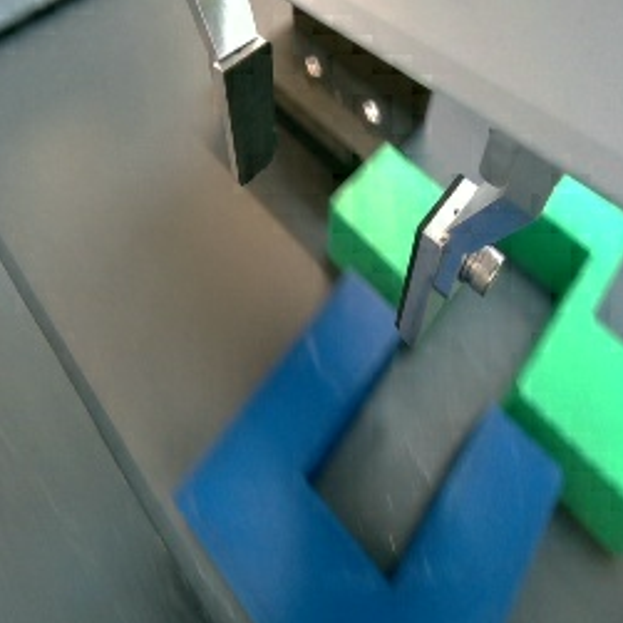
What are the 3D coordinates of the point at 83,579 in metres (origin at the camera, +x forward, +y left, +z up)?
(0.126, 0.076, -0.067)

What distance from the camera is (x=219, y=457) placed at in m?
0.139

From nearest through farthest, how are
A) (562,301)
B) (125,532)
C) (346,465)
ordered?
1. (125,532)
2. (346,465)
3. (562,301)

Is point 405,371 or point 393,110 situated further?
point 393,110

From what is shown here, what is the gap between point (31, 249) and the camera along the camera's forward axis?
0.692 ft

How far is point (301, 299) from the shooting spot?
20.2 centimetres

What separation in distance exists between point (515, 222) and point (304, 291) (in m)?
0.121

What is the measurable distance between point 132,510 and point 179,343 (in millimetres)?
62

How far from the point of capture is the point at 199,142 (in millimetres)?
247

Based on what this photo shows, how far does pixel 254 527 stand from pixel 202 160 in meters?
0.175

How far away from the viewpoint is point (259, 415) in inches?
5.73

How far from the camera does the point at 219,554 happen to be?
126 millimetres

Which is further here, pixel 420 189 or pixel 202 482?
pixel 420 189

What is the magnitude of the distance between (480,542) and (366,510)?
4.7 centimetres

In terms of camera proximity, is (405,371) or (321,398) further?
(405,371)

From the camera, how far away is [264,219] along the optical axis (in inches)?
8.76

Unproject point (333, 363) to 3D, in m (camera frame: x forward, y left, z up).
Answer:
(0.155, -0.009, -0.016)

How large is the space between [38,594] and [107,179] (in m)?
0.176

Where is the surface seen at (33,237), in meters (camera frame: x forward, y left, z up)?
(0.214, 0.157, 0.032)

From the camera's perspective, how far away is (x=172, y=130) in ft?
0.822

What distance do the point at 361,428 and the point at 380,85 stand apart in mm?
175

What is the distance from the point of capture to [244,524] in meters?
0.130

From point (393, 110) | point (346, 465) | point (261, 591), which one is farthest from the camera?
point (393, 110)
